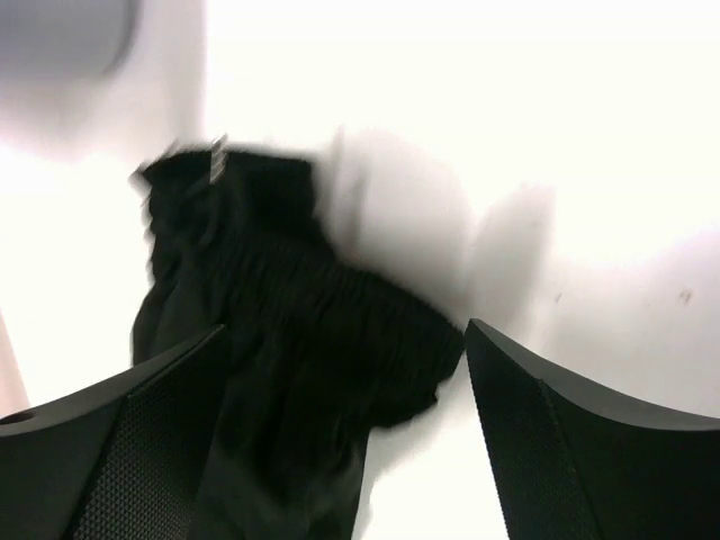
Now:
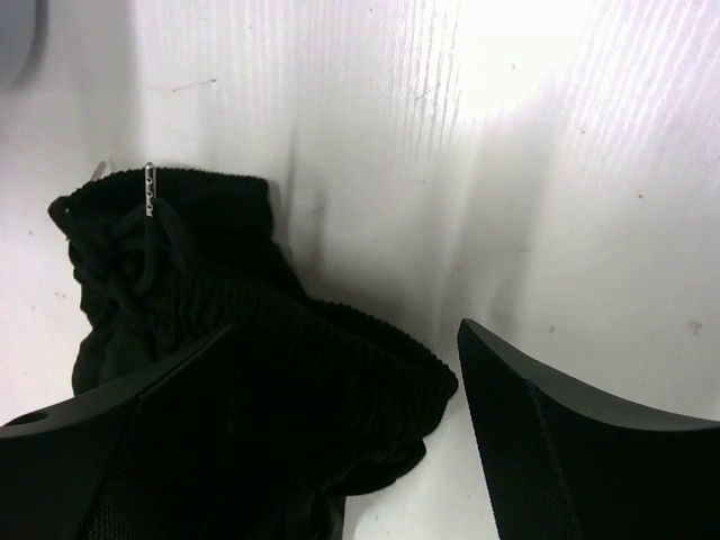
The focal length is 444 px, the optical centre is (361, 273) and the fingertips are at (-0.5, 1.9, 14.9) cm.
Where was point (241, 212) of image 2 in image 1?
[290, 186]
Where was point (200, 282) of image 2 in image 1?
[252, 241]
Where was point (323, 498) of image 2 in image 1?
[346, 428]
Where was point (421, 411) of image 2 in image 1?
[435, 358]
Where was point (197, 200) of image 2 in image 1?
[254, 174]
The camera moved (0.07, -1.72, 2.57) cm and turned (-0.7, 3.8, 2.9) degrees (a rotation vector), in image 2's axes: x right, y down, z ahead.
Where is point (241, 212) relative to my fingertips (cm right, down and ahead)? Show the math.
Same point in image 1: (290, 186)
Lens distortion: small
Corrected for the turn = (290, 186) rotated by (0.7, -3.8, -2.9) degrees = (255, 184)
Disparity in y = 184 - 212 = -28 px
Pixels from centre = 184 - 273 = -89 px
Depth = (focal length * move down - pixels from centre * move ahead) / disparity = (444 * (-1.72) - (-89) * 2.57) / (-28) = (-763.68 - (-228.73)) / (-28) = -534.95 / (-28) = 19.1 cm
Right of the camera = (x - centre x) * depth / focal length = (241 - 361) * 19.1 / 444 = -5.2 cm
Down from the camera = (y - centre y) * depth / focal length = (212 - 273) * 19.1 / 444 = -2.6 cm
From the fingertips = (right, down, depth) - fingertips = (-5.2, -2.6, 19.1) - (-0.5, 1.9, 14.9) = (-4.7, -4.5, 4.2) cm
Between the fingers? no
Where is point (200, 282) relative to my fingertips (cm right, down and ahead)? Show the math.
Same point in image 1: (252, 241)
Lens distortion: small
Corrected for the turn = (252, 241) rotated by (0.7, -3.8, -2.9) degrees = (218, 241)
Disparity in y = 241 - 282 = -41 px
Pixels from centre = 241 - 273 = -32 px
Depth = (focal length * move down - pixels from centre * move ahead) / disparity = (444 * (-1.72) - (-32) * 2.57) / (-41) = (-763.68 - (-82.24)) / (-41) = -681.44 / (-41) = 16.6 cm
Right of the camera = (x - centre x) * depth / focal length = (200 - 361) * 16.6 / 444 = -6.0 cm
Down from the camera = (y - centre y) * depth / focal length = (282 - 273) * 16.6 / 444 = 0.3 cm
From the fingertips = (right, down, depth) - fingertips = (-6.0, 0.3, 16.6) - (-0.5, 1.9, 14.9) = (-5.5, -1.6, 1.7) cm
Between the fingers? no
